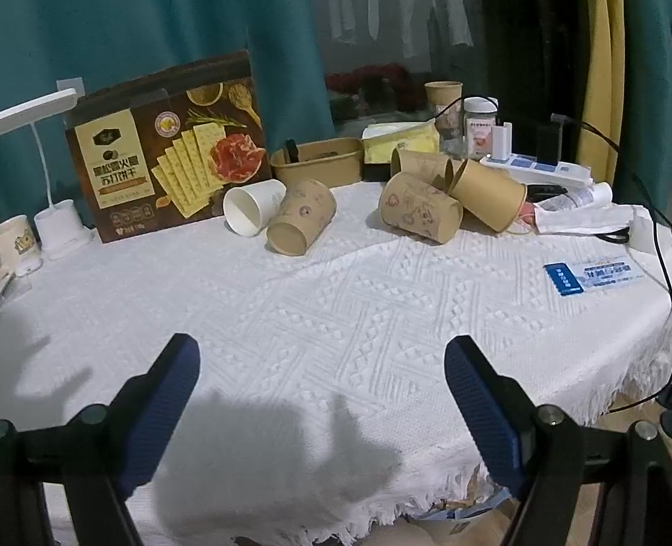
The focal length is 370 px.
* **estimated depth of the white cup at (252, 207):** 50.5 centimeters
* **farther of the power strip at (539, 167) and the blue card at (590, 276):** the power strip
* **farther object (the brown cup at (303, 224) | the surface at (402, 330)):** the brown cup at (303, 224)
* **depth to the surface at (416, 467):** 22.5 centimeters
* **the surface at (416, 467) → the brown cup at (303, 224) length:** 29.9 centimeters
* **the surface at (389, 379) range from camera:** 28.5 centimeters
